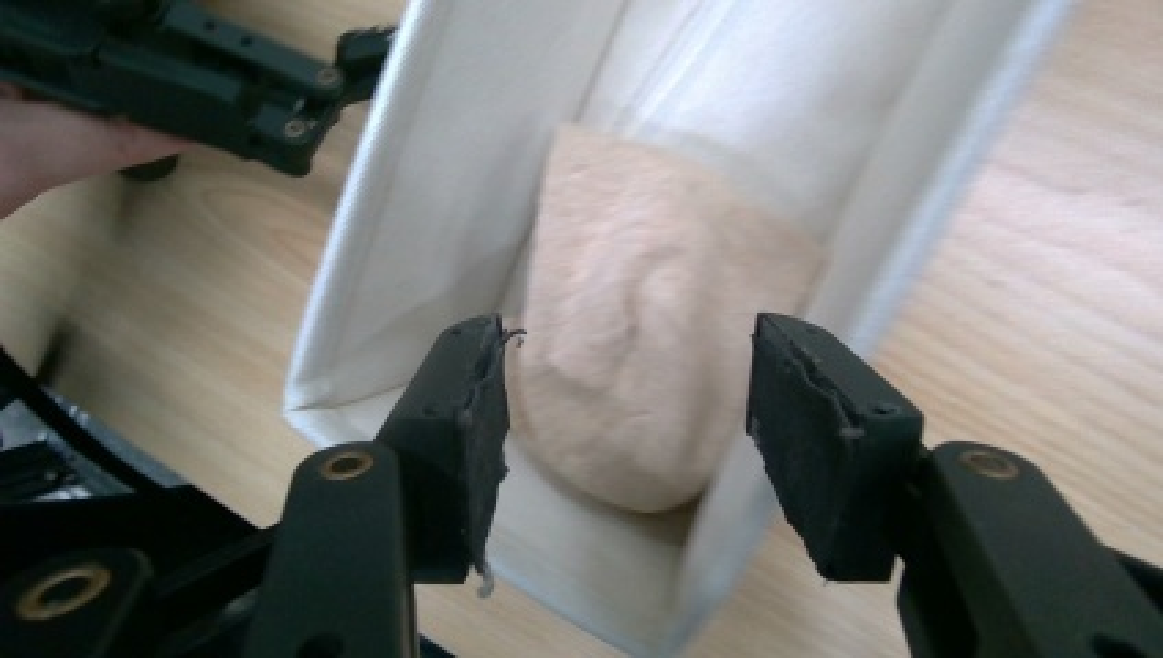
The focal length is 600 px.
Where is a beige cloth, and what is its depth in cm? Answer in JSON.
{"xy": [659, 261], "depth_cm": 16.7}
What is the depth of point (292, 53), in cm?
17.9
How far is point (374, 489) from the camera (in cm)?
6.4
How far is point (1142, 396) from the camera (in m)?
0.178
